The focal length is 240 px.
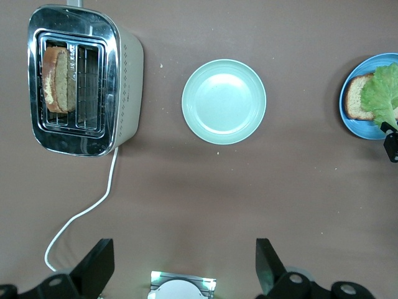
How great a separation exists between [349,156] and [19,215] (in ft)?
3.024

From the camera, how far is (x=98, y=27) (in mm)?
384

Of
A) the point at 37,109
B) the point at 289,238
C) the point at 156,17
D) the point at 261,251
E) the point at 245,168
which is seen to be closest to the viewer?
the point at 261,251

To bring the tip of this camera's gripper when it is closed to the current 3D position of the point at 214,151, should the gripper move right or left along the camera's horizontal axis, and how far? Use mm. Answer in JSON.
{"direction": "right", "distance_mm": 46}

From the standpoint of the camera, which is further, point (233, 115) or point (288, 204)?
point (288, 204)

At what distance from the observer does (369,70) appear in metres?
0.561

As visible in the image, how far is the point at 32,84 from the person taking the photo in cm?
40.9

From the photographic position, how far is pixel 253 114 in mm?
584

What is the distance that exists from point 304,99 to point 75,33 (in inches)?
19.88

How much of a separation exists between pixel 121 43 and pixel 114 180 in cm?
36.9

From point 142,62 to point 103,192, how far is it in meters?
0.359

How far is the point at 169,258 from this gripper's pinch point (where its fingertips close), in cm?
60.8

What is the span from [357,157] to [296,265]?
357 mm

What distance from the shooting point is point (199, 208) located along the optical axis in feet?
2.188

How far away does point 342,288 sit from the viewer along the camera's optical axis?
9.6 centimetres

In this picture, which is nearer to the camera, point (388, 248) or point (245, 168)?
point (245, 168)

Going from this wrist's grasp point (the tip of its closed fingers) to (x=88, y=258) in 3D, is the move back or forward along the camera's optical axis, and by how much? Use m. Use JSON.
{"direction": "back", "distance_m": 0.041}

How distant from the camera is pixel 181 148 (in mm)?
624

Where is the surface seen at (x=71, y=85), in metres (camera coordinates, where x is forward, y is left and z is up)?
(0.407, 0.221, 0.113)

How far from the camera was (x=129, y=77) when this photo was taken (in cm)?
46.4

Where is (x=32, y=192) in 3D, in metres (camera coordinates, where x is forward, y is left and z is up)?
(0.663, 0.468, -0.112)

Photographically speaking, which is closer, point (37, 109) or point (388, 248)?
point (37, 109)

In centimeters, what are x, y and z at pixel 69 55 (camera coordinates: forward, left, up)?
(39.3, 21.7, 16.0)

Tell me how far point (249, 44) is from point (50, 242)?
2.540 feet

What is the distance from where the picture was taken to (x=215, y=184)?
25.49 inches

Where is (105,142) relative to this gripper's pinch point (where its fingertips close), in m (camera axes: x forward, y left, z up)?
(0.272, 0.164, 0.080)

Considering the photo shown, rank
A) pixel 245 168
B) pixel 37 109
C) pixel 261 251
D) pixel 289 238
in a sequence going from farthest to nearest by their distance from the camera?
pixel 289 238 > pixel 245 168 > pixel 37 109 > pixel 261 251
